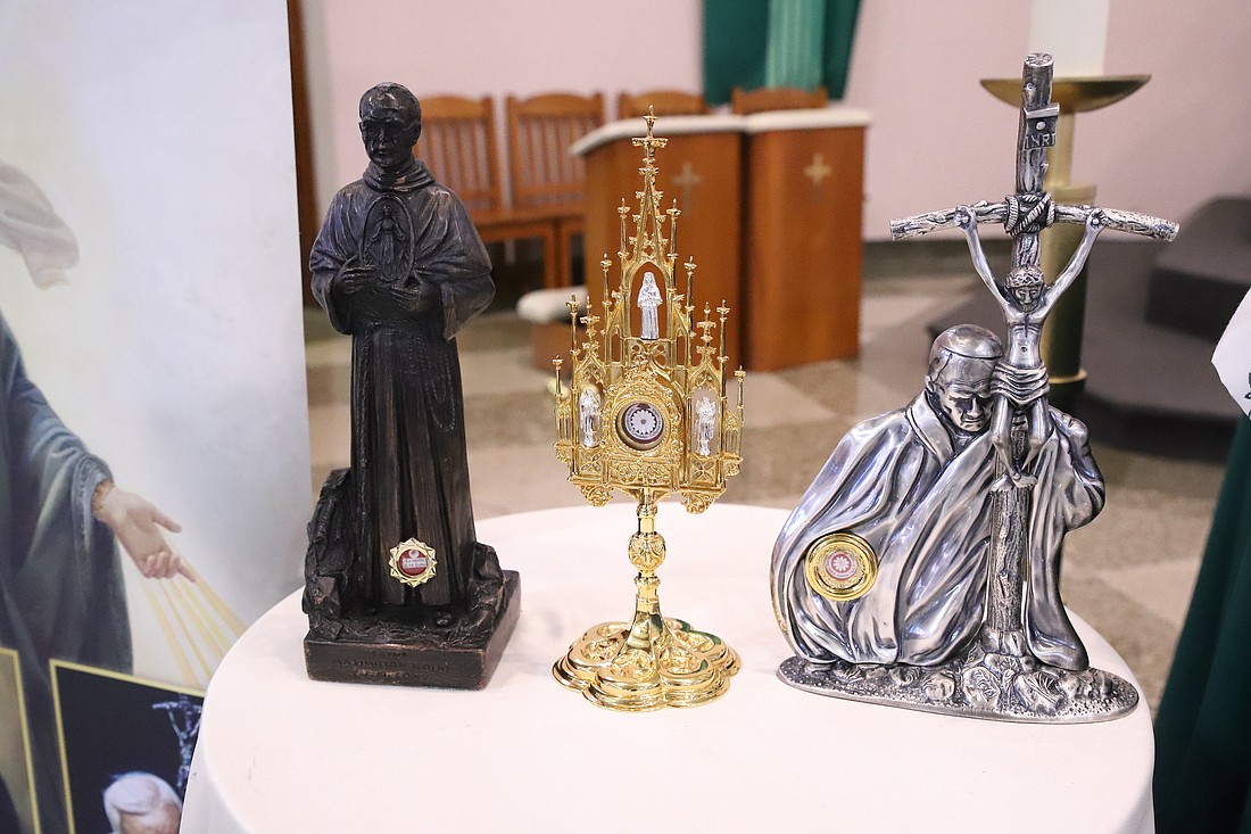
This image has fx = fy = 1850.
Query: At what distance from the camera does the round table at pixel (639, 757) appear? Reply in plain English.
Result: The round table at pixel (639, 757) sits about 1.45 m away.
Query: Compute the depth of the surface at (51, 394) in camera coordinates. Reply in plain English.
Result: It's about 1.84 m away.
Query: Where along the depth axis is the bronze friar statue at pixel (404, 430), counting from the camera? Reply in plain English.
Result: 1.57 m or so.
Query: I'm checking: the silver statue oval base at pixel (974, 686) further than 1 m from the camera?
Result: yes
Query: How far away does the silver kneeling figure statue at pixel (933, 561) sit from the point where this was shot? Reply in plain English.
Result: Its depth is about 1.51 m.
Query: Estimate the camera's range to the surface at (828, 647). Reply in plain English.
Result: I'd estimate 1.53 m.
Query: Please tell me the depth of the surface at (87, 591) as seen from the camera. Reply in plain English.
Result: Looks like 1.89 m.
